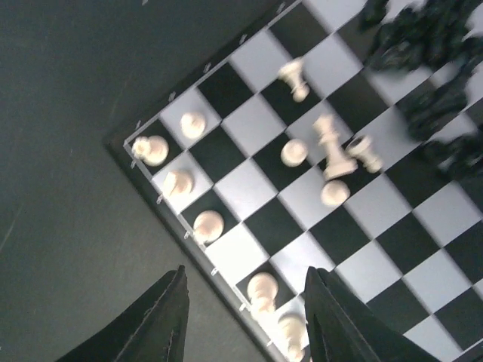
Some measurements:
Is the board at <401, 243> at a distance of less than 20 centimetres from the tips of the gripper fingers? Yes or no? -> Yes
How far are the fingers' ends from the white pawn at <290, 72>? Round it. Say it as you would aloud. -> Fourteen centimetres
